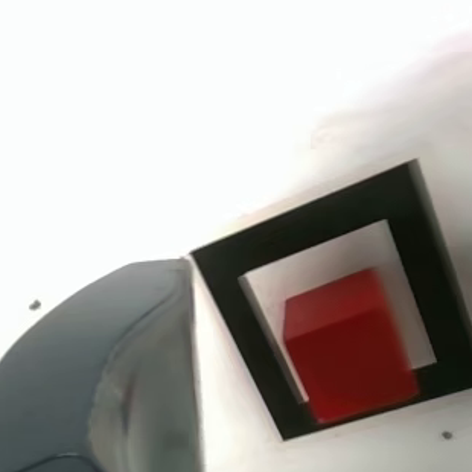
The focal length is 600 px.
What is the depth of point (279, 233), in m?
0.247
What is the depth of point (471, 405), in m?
0.267
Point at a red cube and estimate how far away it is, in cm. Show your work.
Pixel: (349, 358)
Opposite edges: (322, 285), (368, 411)
Apparent size = sqrt((368 - 322)**2 + (411 - 285)**2) = 134 px
Real size ~ 5.4 cm
Depth = focal length * real size / apparent size = 600 * 5.4 / 134 = 24.2 cm
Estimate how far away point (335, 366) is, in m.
0.226
